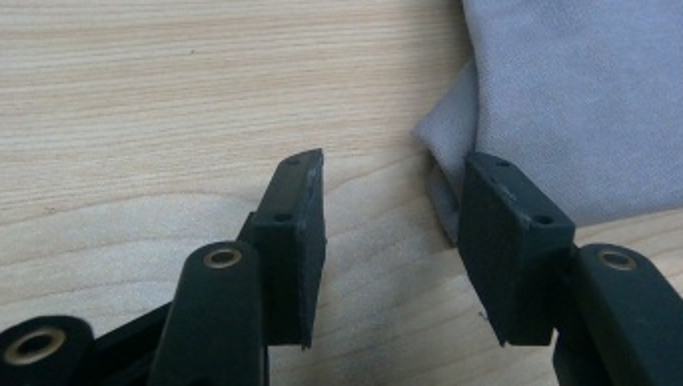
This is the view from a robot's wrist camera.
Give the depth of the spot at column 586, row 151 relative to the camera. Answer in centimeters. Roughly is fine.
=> Relative to the camera, the spot at column 586, row 151 sits at a depth of 11 centimeters.
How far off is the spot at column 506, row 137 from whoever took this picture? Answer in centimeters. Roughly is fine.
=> Seen from the camera, the spot at column 506, row 137 lies at a depth of 11 centimeters.
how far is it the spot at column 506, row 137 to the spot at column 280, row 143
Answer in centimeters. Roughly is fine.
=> The spot at column 506, row 137 and the spot at column 280, row 143 are 7 centimeters apart.
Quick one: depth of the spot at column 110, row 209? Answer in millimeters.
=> The depth of the spot at column 110, row 209 is 126 millimeters.
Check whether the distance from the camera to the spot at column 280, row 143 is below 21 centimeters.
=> yes
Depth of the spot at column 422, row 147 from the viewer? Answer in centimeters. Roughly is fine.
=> The range from the camera to the spot at column 422, row 147 is 14 centimeters.
